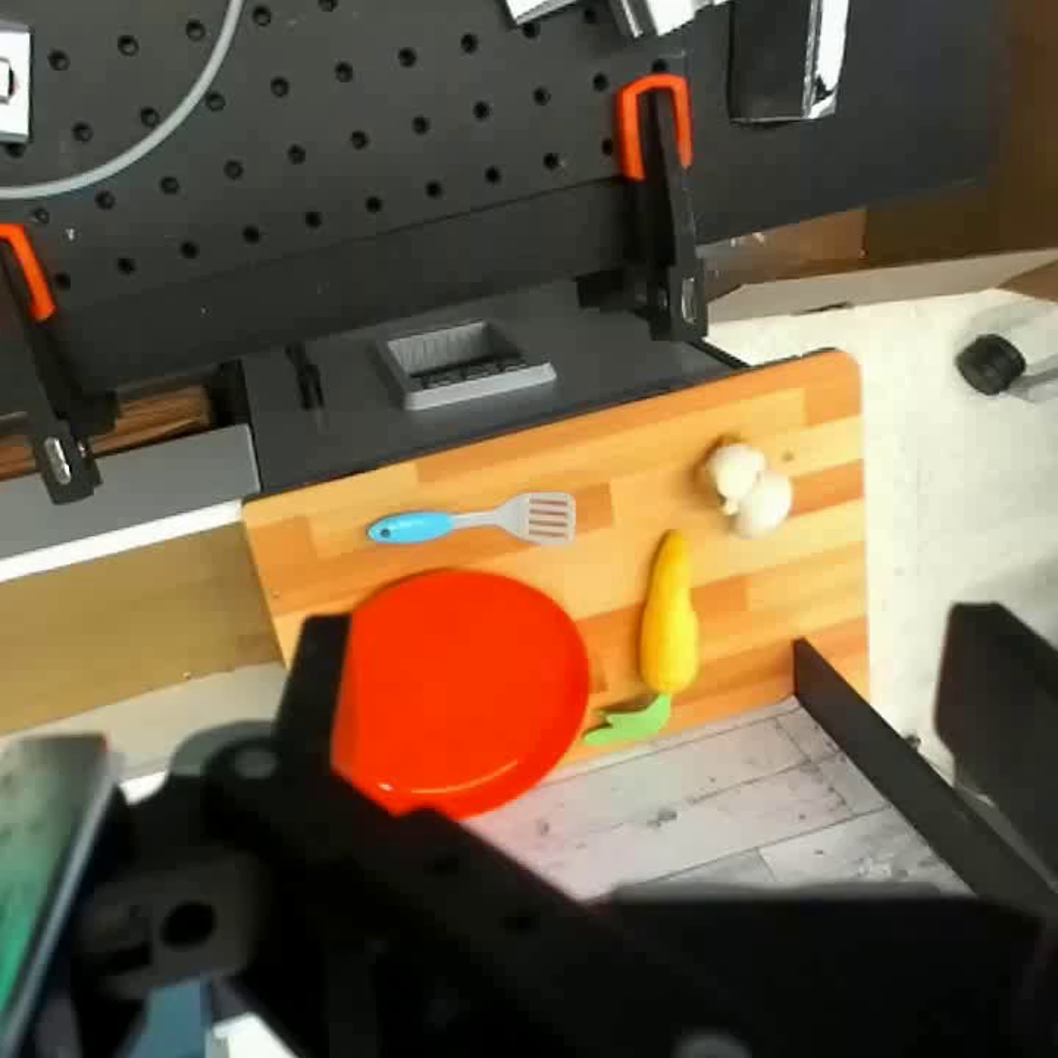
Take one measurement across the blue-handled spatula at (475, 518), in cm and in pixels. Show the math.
True span ~ 12.7 cm
Endpoints: (384, 518), (576, 518)
Span in pixels = 576 - 384 = 192 px
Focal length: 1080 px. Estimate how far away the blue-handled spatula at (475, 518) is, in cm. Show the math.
Depth = focal length * true span / span in pixels = 1080 * 12.7 / 192 = 71.4 cm
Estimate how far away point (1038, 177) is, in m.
1.108
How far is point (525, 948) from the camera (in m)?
0.083
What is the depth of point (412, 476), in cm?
65.2
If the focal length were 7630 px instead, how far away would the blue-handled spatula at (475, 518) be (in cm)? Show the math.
Depth = focal length * true span / span in pixels = 7630 * 12.7 / 192 = 504.7 cm
